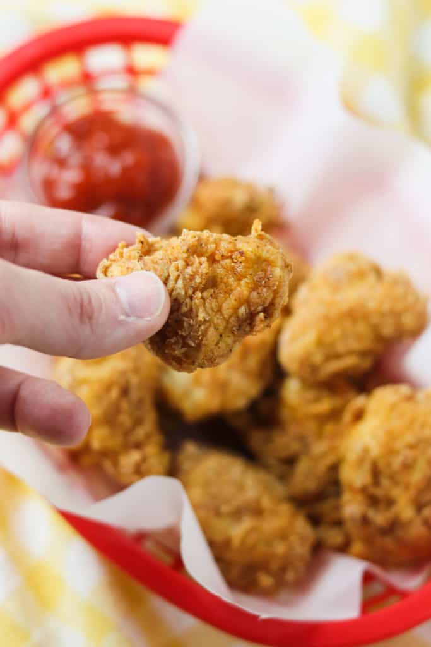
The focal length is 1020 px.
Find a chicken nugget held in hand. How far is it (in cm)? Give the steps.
Position in the image: (207, 290)
Endpoints: (99, 277), (287, 290)
Size in the image = √((287 - 99)² + (290 - 277)²) = 188 px
Real size ≈ 4.7 cm
Depth = focal length × real size / size in the image = 1020 × 4.7 / 188 = 25.5 cm
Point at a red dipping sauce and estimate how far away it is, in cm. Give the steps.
Position in the image: (110, 168)
Endpoints: (38, 159), (180, 177)
Size in the image = √((180 - 38)² + (177 - 159)²) = 143 px
Real size ≈ 5.4 cm
Depth = focal length × real size / size in the image = 1020 × 5.4 / 143 = 38.5 cm
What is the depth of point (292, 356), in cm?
33.9
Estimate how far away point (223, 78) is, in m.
0.403
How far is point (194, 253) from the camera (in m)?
0.251
